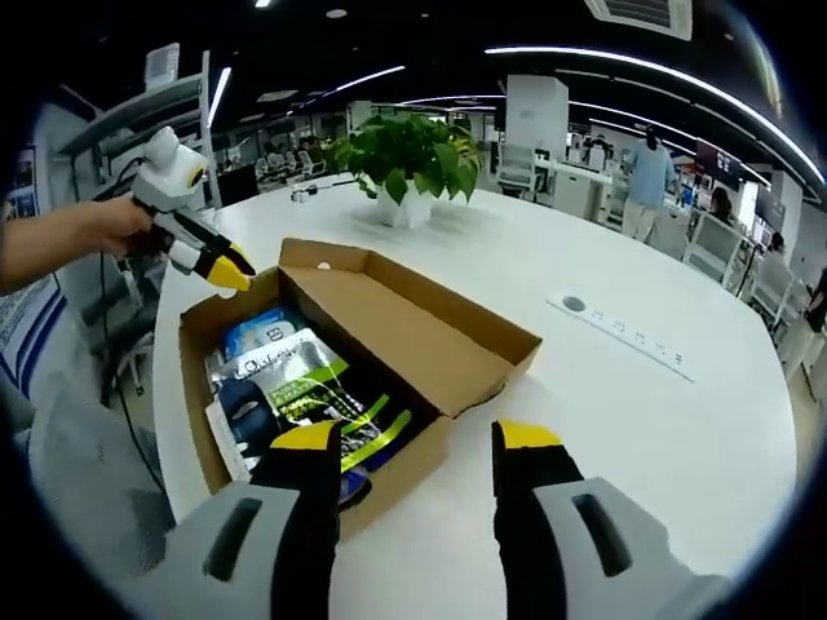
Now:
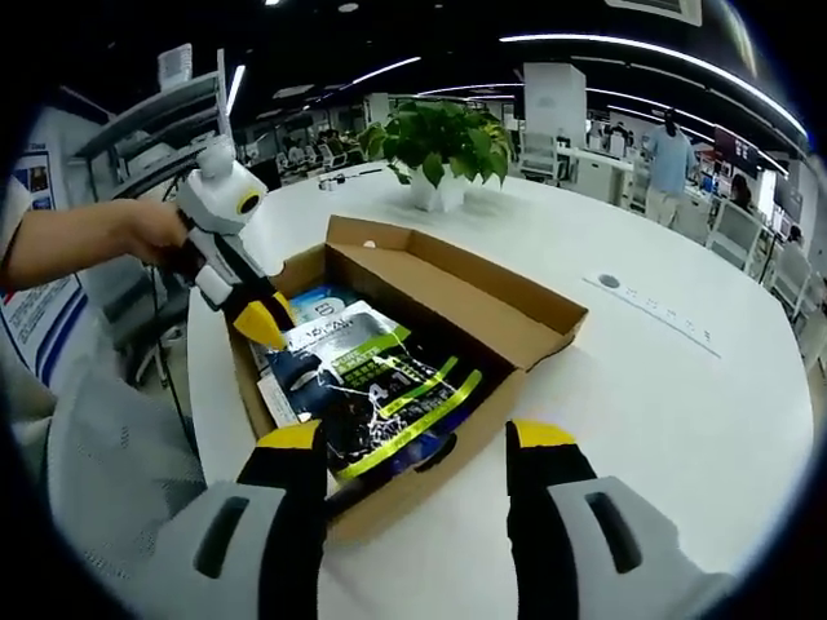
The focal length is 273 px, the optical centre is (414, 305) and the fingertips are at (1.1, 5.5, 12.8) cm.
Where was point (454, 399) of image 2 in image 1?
[379, 441]
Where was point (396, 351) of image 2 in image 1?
[331, 385]
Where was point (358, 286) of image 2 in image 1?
[307, 312]
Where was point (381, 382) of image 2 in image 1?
[313, 417]
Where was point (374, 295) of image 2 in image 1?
[320, 323]
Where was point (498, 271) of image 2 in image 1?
[451, 297]
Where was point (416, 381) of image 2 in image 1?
[346, 419]
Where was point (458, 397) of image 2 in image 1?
[382, 439]
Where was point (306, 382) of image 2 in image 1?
[247, 412]
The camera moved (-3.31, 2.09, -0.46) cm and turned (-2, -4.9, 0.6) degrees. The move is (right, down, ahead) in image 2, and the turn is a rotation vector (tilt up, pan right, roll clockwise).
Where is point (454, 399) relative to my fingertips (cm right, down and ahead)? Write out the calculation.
Same point in image 1: (379, 441)
Lens distortion: too large to triangulate
Depth ≈ 17.5 cm
Right of the camera ≈ 2.7 cm
Down from the camera ≈ 6.4 cm
From the fingertips = (right, down, depth) − fingertips = (2.7, 6.4, 17.5) − (1.1, 5.5, 12.8) = (1.6, 0.9, 4.7) cm
Between the fingers? no
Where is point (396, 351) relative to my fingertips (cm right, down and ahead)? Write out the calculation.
Same point in image 1: (331, 385)
Lens distortion: too large to triangulate
Depth ≈ 21.7 cm
Right of the camera = (x − centre x) × depth ÷ focal length = (396 − 414) × 21.7 ÷ 273 = -1.4 cm
Down from the camera = (y − centre y) × depth ÷ focal length = (351 − 305) × 21.7 ÷ 273 = 3.7 cm
From the fingertips = (right, down, depth) − fingertips = (-1.4, 3.7, 21.7) − (1.1, 5.5, 12.8) = (-2.5, -1.8, 8.9) cm
Between the fingers? no
